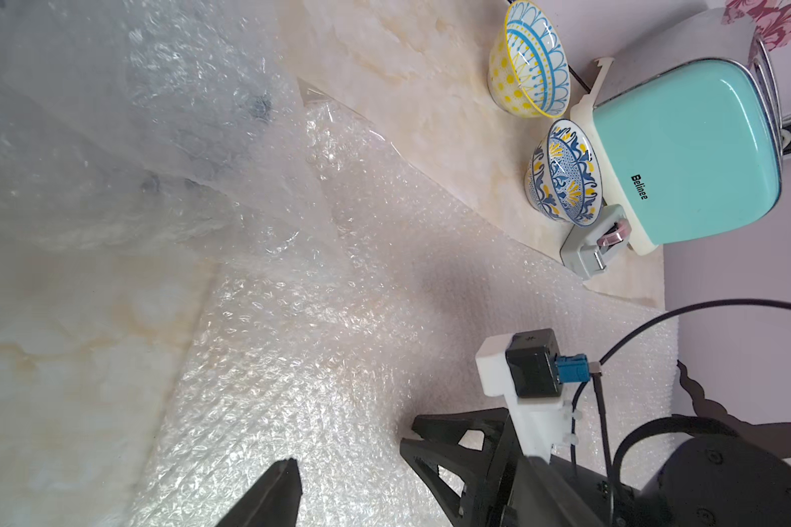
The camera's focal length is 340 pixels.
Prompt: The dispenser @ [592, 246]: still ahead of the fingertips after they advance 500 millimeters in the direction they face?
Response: Nope.

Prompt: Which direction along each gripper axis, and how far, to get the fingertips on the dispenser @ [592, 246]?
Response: Go 0.245 meters to the right, 0.058 meters down and 0.350 meters forward.

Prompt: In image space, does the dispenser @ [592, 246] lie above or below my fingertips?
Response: The dispenser @ [592, 246] appears above the fingertips in the shot.

